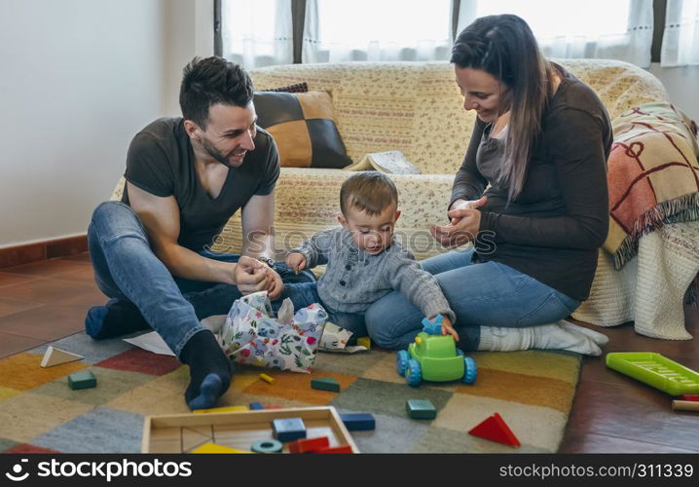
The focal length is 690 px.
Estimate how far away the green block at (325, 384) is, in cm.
144.8
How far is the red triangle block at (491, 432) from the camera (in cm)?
121.0
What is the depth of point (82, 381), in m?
1.430
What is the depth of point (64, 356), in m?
1.596
